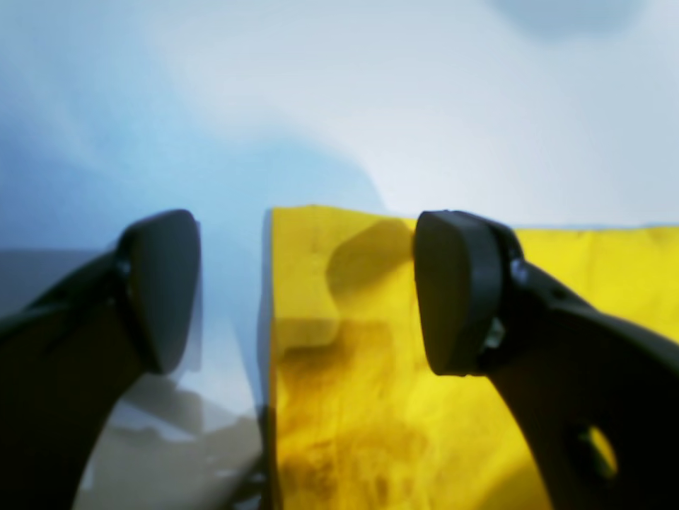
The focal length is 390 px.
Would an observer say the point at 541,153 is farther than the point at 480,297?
Yes

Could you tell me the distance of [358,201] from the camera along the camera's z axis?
0.415ft

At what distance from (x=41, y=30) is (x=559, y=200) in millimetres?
175

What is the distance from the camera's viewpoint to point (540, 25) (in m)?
0.138

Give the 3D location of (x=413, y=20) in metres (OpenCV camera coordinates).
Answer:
(0.024, -0.078, 0.130)

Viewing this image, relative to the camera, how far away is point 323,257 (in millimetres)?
125

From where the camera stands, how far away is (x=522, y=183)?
0.137 meters

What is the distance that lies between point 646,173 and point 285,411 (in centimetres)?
15.3

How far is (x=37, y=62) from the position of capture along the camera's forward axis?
0.352 feet

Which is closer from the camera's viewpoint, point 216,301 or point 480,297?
point 480,297

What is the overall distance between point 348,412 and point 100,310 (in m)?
0.086

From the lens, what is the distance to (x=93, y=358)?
0.225ft

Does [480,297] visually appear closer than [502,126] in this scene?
Yes

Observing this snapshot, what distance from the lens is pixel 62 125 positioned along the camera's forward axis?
0.358ft

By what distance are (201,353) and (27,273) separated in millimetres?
57

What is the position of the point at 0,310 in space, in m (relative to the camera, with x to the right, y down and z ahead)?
(-0.100, 0.016, 0.106)

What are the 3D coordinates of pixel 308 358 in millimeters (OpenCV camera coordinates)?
(-10, 34, 125)

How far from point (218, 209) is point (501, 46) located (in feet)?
0.360

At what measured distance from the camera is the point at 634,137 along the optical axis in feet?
0.473

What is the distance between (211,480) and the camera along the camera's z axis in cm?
12.1

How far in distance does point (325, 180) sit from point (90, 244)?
75mm
